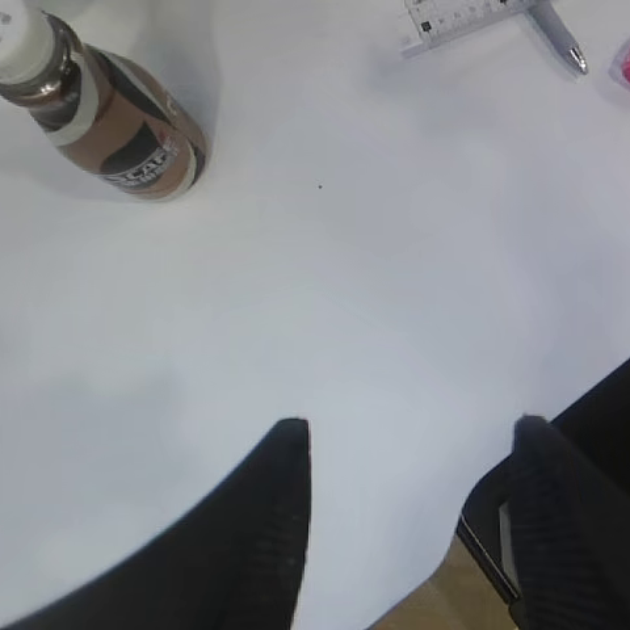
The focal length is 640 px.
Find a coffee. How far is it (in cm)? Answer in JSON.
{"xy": [110, 118], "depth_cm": 28.6}
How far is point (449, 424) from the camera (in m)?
0.379
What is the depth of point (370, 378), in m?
0.380
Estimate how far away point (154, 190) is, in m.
0.359
